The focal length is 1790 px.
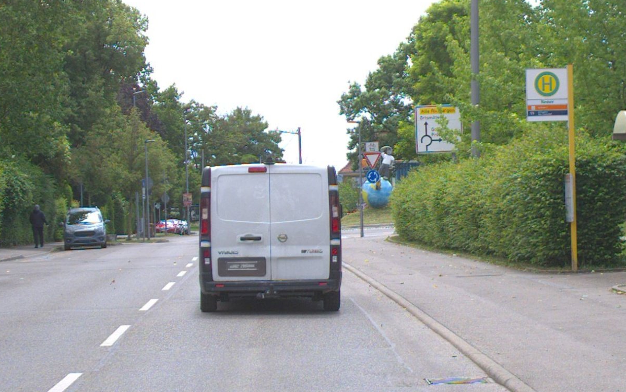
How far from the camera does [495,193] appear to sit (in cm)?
3944

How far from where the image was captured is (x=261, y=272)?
22319 millimetres

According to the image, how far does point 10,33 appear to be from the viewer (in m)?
78.3

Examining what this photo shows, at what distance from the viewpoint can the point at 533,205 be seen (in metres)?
33.1

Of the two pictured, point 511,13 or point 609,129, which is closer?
point 609,129

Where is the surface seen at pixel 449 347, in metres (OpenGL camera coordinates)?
(1.38, -1.52, -18.11)

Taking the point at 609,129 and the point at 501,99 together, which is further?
the point at 501,99

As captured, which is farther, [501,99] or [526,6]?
[501,99]

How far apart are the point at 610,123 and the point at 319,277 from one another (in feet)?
47.9

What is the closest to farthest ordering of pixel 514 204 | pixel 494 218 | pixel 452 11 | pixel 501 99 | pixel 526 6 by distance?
pixel 514 204
pixel 494 218
pixel 526 6
pixel 501 99
pixel 452 11

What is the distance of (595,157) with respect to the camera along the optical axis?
103 feet

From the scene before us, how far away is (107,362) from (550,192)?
54.7 feet

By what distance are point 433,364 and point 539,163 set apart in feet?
57.3

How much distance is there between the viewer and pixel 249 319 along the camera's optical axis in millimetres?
22039

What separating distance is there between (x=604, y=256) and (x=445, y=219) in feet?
61.9

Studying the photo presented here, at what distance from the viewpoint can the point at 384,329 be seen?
67.3 feet

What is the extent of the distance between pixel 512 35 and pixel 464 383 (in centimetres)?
3806

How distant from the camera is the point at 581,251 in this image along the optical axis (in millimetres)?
31471

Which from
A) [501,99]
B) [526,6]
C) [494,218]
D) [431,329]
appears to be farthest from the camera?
[501,99]

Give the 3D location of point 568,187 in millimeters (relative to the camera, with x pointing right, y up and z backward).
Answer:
(4509, 155, -31534)

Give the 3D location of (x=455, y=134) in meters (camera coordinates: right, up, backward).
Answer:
(4.53, 1.94, -56.94)

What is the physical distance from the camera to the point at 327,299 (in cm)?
2231

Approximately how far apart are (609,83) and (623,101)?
0.62 metres
